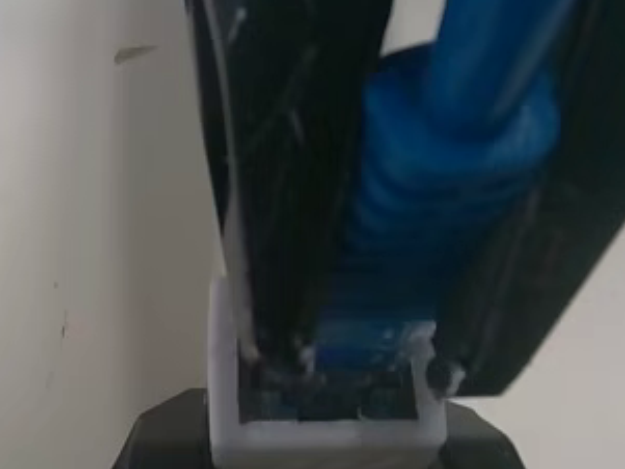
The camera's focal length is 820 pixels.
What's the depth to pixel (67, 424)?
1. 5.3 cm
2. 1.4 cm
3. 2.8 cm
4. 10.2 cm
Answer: 4.
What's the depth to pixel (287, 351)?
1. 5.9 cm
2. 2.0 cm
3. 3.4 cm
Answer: 1.
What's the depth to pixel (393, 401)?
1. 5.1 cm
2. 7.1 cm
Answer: 2.
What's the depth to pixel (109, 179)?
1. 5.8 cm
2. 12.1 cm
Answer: 2.
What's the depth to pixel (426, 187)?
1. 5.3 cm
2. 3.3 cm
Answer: 1.
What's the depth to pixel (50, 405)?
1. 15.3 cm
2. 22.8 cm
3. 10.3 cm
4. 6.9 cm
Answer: 3.
